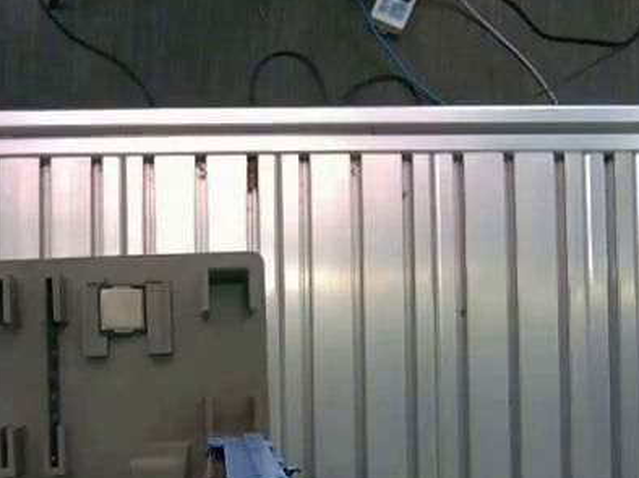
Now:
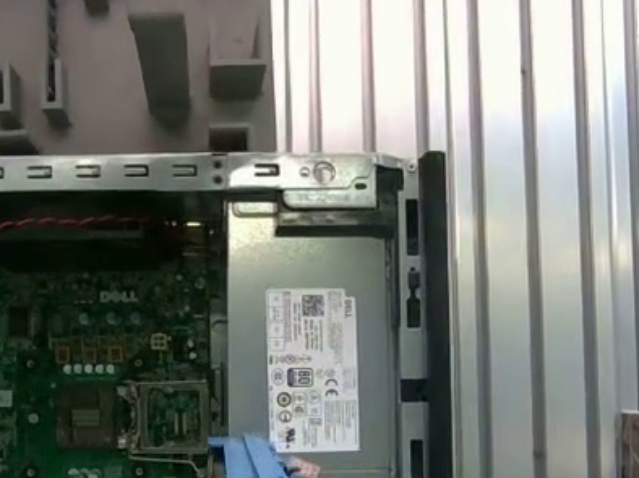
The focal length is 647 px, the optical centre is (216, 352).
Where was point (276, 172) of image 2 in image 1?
out of view
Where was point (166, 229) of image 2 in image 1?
out of view
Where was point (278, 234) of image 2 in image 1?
out of view
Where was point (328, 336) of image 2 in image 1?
out of view
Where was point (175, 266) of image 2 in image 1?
out of view
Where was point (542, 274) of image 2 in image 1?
out of view
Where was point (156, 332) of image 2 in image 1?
out of view
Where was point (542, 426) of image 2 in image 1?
out of view
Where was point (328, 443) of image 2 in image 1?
out of view
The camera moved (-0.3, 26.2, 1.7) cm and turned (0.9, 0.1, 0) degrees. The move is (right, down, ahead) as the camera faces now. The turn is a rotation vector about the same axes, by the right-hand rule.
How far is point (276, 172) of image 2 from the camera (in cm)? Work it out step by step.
In image 1: out of view, so can't triangulate
Depth ≈ 29.6 cm
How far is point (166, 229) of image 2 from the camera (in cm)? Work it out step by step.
In image 1: out of view, so can't triangulate
Depth ≈ 33.9 cm
